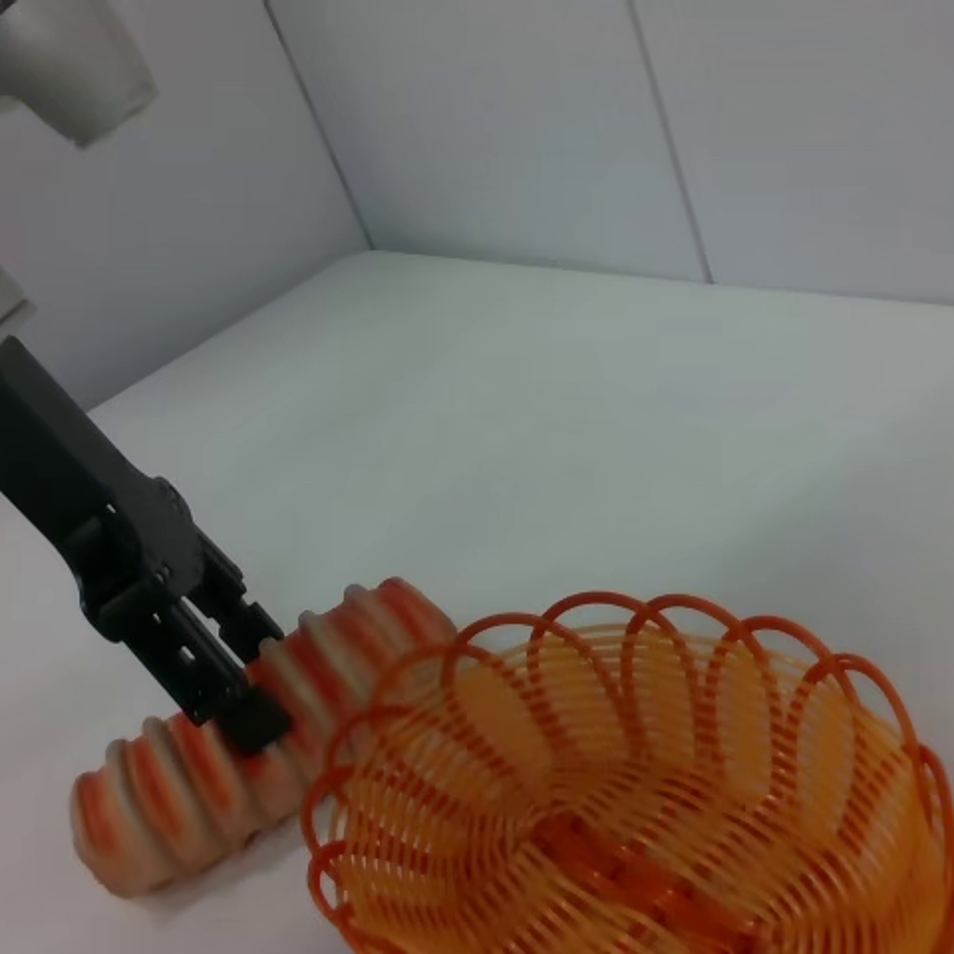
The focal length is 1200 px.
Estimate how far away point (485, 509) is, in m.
0.592
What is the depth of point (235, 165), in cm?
103.8
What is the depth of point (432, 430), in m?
0.697
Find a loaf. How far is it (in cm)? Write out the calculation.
Pixel: (159, 803)
Edges: (82, 861), (446, 619)
Apparent span = √((446 - 82)² + (861 - 619)²) = 437 px
True span ≈ 15.4 cm
Distance from the camera = focal length × true span / apparent span = 1200 × 15.4 / 437 = 42.3 cm
